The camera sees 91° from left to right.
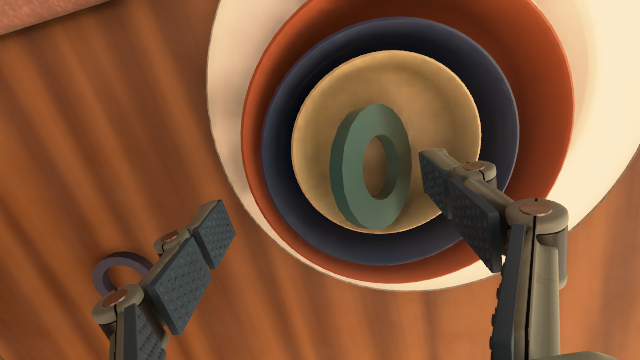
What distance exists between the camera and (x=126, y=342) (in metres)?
0.090

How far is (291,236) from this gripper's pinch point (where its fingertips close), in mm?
33

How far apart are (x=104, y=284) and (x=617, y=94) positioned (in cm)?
39.5

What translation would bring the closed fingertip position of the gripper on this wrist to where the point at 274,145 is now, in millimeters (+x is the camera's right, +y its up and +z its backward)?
(-26, 32, -7)

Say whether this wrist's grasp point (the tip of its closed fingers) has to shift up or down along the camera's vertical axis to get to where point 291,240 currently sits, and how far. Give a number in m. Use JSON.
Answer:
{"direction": "down", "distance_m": 0.023}

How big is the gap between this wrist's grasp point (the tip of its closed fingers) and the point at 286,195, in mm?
28

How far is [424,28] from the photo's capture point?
148 mm

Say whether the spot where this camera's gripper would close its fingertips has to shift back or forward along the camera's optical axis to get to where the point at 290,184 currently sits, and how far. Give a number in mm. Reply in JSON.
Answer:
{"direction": "forward", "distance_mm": 25}

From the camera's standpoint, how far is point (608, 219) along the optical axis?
0.246 m

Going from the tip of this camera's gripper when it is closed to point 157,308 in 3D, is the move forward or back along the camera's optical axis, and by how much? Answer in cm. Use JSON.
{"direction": "back", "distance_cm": 5.3}

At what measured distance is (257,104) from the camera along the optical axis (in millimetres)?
164

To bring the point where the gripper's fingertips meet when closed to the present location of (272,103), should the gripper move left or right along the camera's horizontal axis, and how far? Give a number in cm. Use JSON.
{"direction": "left", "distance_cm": 2.5}

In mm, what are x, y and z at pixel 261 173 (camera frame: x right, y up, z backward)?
(-33, 4, -180)

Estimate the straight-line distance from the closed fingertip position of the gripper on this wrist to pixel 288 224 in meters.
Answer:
0.027

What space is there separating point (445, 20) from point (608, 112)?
12.6 cm

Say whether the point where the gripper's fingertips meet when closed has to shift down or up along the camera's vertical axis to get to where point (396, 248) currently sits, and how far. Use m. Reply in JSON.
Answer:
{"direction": "down", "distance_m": 0.030}

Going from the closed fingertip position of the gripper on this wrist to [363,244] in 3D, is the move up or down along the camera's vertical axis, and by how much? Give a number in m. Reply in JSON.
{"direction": "down", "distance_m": 0.028}

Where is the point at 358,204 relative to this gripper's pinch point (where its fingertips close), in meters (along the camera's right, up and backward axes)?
(0.018, 0.000, 0.012)

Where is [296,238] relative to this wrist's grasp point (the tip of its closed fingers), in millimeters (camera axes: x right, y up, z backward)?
(-15, -22, -20)

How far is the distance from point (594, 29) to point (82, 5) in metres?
0.299
